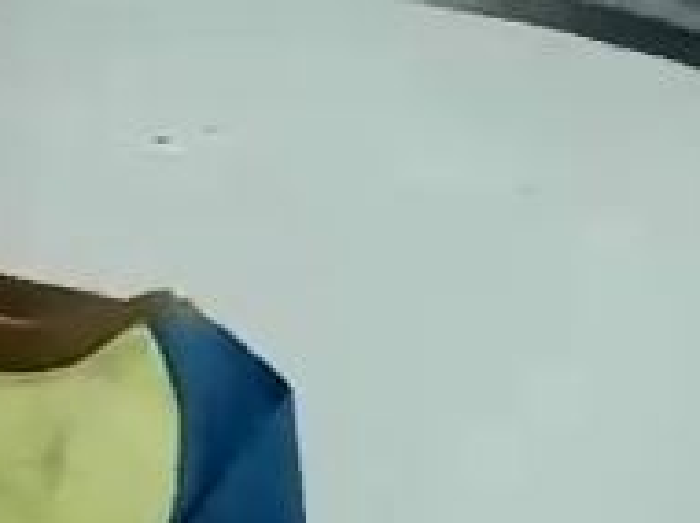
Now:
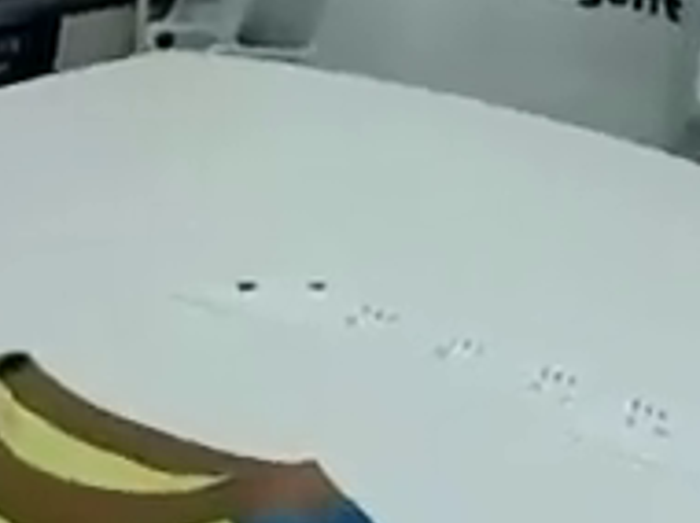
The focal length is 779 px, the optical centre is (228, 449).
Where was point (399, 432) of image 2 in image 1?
[292, 209]
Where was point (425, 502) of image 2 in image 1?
[319, 241]
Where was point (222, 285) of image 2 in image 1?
[142, 145]
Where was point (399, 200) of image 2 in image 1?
[255, 74]
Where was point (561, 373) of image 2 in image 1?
[396, 167]
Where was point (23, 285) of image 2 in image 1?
out of view
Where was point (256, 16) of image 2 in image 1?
out of view
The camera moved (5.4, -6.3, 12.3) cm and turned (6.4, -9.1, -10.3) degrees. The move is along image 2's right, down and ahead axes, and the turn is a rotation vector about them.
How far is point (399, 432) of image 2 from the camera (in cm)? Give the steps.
Match in image 1: (292, 209)
Lens distortion: too large to triangulate
Depth by eye ≈ 27.1 cm
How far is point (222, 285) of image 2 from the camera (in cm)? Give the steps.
Match in image 1: (142, 145)
Lens distortion: too large to triangulate
Depth by eye ≈ 35.8 cm
